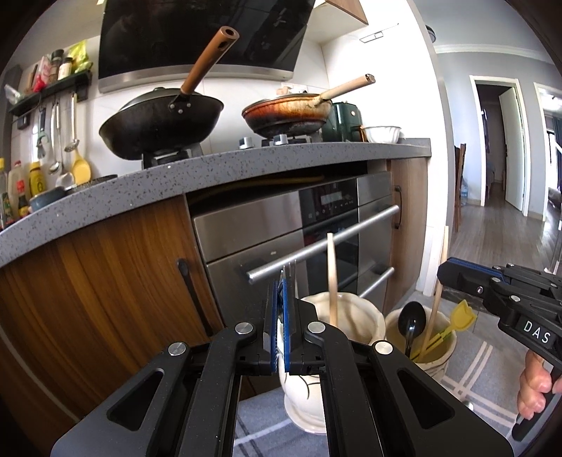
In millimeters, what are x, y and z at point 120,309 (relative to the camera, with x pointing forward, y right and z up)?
(246, -244, -116)

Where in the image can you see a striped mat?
(485,373)

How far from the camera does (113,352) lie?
0.239 m

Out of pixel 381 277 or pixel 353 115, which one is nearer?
pixel 381 277

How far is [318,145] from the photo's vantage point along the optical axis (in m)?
0.372

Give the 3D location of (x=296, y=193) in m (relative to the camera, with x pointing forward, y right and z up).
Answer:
(0.402, 0.029, 0.073)

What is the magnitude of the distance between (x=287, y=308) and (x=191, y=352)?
0.152 ft

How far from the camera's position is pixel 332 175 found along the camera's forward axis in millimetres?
507

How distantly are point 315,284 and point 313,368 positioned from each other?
1.415 feet

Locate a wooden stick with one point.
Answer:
(332, 278)

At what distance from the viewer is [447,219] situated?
861 mm

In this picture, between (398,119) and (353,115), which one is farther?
(353,115)

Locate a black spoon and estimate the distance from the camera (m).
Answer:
(412,322), 0.171 m

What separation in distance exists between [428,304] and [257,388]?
0.985m

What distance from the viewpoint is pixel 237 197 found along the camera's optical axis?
36.5cm

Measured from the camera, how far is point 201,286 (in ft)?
1.065

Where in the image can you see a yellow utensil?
(464, 313)

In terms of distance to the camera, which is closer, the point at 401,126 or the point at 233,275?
the point at 233,275

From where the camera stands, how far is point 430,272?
0.964 meters

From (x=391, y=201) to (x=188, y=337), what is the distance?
67.0 centimetres

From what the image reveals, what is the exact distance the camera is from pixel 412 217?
2.563 feet
